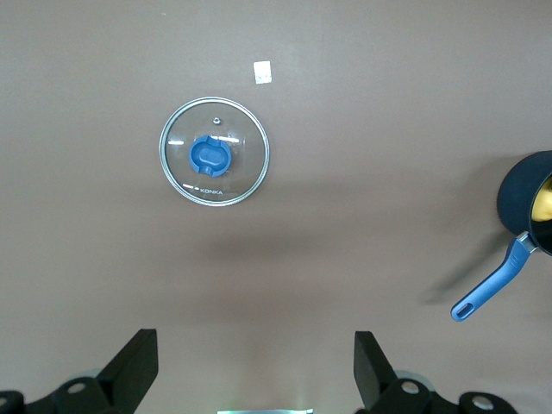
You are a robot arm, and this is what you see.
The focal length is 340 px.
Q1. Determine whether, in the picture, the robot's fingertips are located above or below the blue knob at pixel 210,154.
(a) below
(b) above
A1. (a)

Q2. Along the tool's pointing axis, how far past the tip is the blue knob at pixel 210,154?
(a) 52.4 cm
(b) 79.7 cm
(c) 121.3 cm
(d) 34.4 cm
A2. (d)

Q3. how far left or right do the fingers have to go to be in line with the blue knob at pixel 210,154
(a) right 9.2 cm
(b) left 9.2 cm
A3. (b)

